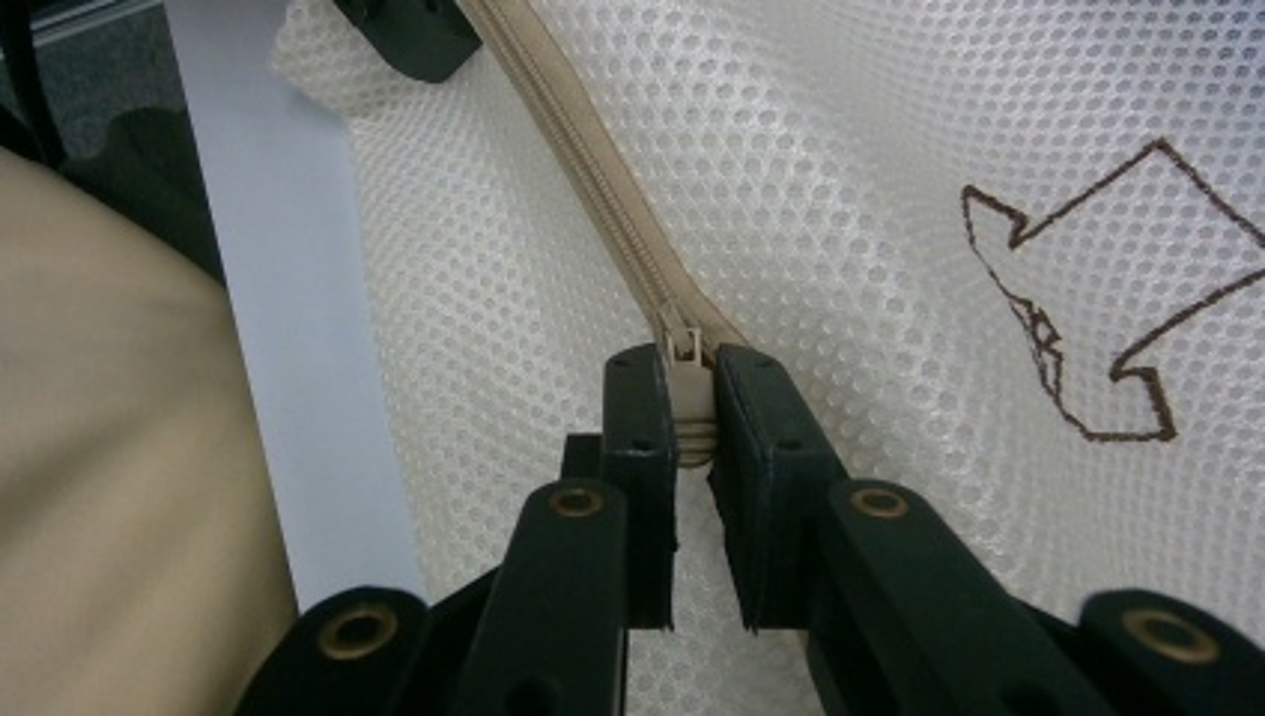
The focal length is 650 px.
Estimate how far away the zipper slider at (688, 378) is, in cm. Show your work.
True size ≈ 2.3 cm
Edges: (678, 307), (702, 463)
Size in the image = √((702 − 678)² + (463 − 307)²) = 158 px
Distance from the camera = focal length × true size / size in the image = 650 × 2.3 / 158 = 9.5 cm
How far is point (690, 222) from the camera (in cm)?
10.0
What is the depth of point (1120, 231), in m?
0.139
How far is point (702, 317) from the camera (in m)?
0.097
